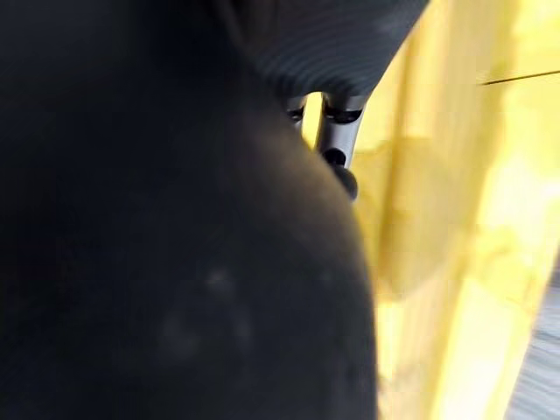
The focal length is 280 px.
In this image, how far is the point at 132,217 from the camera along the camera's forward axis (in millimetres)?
43

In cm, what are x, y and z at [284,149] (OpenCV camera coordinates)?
(0.4, -1.8, 6.6)

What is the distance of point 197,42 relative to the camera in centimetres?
5.3

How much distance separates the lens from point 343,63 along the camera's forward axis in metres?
0.072

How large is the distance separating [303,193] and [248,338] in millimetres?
33

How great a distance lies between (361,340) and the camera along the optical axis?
0.204ft

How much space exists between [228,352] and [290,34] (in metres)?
0.066

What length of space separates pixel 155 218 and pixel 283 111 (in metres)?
0.048

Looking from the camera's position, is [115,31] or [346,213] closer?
[115,31]

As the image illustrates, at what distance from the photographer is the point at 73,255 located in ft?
0.128

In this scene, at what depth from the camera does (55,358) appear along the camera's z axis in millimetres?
37

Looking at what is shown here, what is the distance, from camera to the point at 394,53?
0.073 metres

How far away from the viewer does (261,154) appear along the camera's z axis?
60 mm

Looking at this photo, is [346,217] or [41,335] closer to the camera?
[41,335]

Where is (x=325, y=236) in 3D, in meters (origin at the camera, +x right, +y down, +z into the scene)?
(0.013, 0.003, 0.063)

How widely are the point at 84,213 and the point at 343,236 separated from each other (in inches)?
2.11

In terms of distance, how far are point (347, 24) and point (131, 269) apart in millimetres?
66

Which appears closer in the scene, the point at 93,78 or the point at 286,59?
the point at 93,78

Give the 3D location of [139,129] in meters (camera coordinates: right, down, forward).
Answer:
(-0.021, -0.015, 0.046)

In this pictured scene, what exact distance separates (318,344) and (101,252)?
0.041m

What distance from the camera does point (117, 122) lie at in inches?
1.72
